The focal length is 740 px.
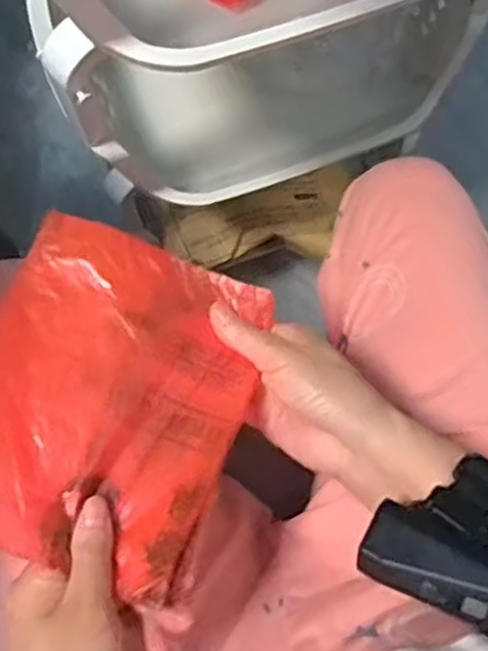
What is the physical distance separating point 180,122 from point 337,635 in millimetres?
488

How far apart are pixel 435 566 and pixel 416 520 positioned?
22 millimetres

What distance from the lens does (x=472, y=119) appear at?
1.063m

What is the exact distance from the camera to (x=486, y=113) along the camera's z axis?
1.069 metres

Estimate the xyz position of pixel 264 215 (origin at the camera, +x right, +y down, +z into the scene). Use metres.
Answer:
(0.024, -0.128, 0.856)

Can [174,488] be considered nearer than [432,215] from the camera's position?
Yes

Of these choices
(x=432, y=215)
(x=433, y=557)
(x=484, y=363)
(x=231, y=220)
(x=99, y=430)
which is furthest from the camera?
(x=231, y=220)

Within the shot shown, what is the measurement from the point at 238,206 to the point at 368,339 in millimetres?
344

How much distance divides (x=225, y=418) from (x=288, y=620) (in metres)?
0.118

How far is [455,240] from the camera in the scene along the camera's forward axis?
0.558 metres

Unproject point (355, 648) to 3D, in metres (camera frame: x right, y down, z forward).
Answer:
(0.058, 0.163, 0.408)

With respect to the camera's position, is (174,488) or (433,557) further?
(174,488)

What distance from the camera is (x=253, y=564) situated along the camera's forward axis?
0.499 m

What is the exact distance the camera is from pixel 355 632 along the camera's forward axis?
1.377ft

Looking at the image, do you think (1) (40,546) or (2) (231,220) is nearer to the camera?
(1) (40,546)

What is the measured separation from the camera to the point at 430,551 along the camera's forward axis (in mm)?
360

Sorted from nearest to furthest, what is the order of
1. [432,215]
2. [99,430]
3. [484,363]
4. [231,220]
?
1. [99,430]
2. [484,363]
3. [432,215]
4. [231,220]

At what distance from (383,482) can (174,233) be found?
0.514 metres

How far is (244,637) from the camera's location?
1.467 ft

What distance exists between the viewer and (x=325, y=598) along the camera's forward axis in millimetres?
451

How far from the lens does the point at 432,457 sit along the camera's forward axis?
1.313ft

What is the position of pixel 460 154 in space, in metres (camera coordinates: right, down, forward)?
(0.318, -0.250, 1.058)

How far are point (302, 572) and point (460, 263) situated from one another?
240 mm
